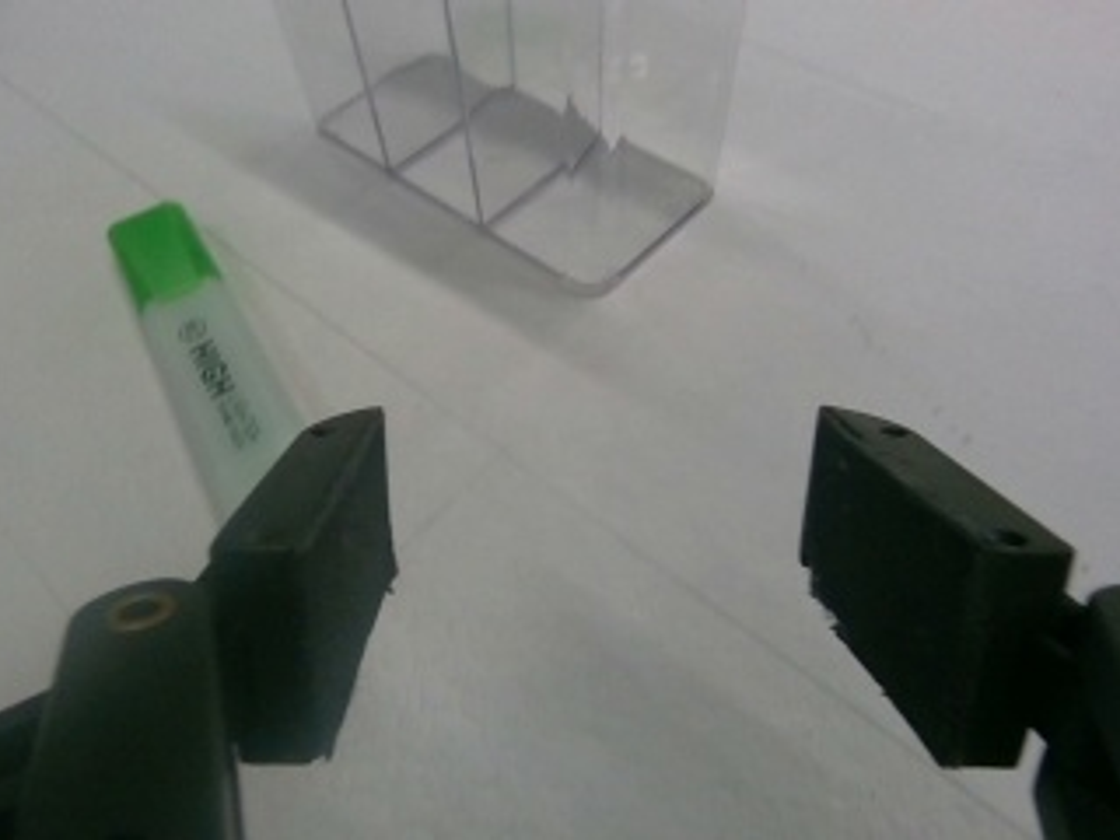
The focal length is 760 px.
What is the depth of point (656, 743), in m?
0.144
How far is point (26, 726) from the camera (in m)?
0.062
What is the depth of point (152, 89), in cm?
28.0
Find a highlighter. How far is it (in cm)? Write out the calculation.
Position in the image: (201, 362)
Edges: (159, 374), (252, 334)
Span in pixels = √((252 − 159)² + (374 − 334)²) = 101 px
Physical span ≈ 2.5 cm
Distance from the camera = focal length × physical span / span in pixels = 760 × 2.5 / 101 = 18.8 cm
